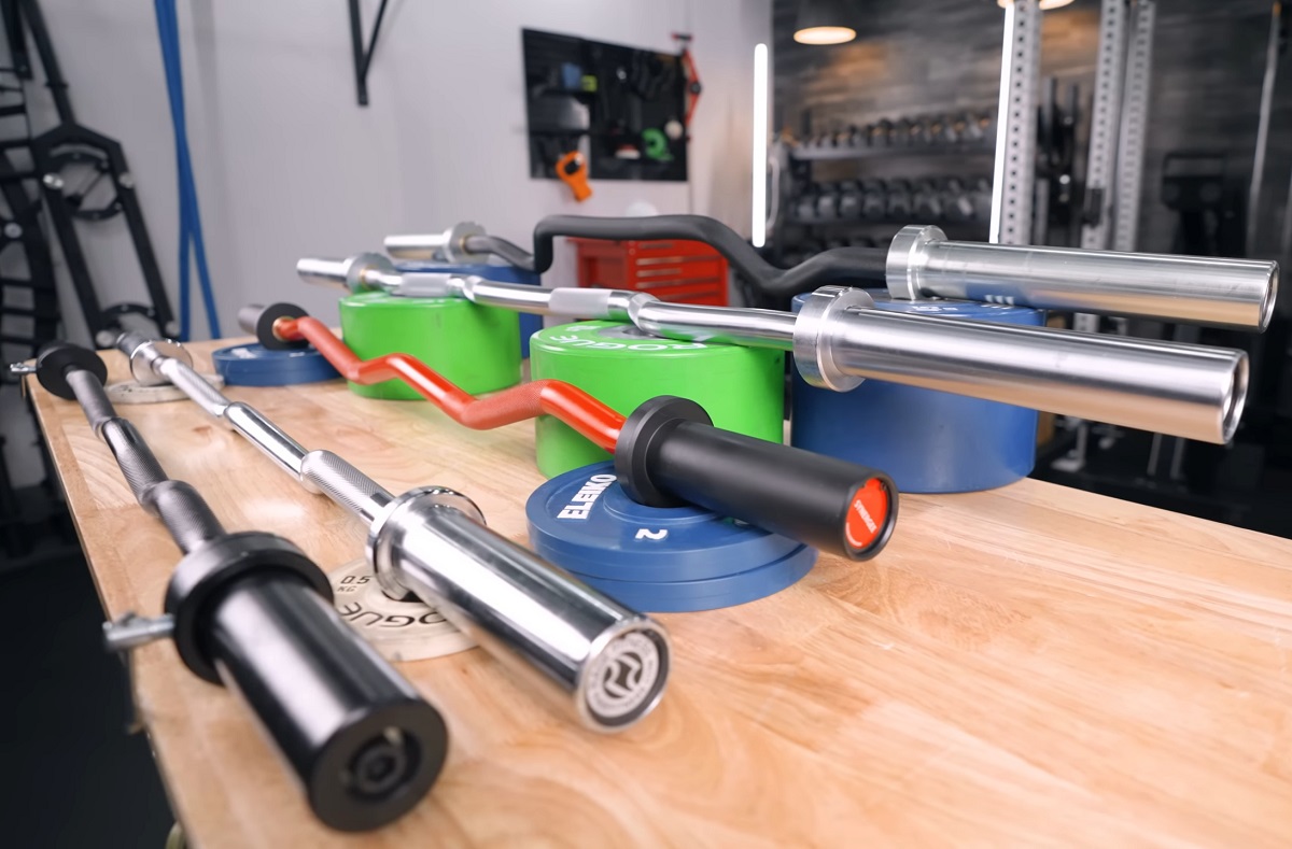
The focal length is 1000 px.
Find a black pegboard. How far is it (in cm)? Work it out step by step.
Pixel: (603, 108)
Edges: (524, 71), (685, 144)
Span in pixels = √((685 − 524)² + (144 − 71)²) = 177 px
Physical span ≈ 81.3 cm
Distance from the camera = focal length × physical span / span in pixels = 1000 × 81.3 / 177 = 459.3 cm
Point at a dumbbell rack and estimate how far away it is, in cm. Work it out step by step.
Pixel: (861, 154)
Edges: (774, 211), (994, 141)
Span in pixels = √((994 − 774)² + (211 − 141)²) = 231 px
Physical span ≈ 106.1 cm
Distance from the camera = focal length × physical span / span in pixels = 1000 × 106.1 / 231 = 459.3 cm
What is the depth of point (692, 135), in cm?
514.7
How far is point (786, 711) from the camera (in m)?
0.713
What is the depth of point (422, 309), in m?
1.445
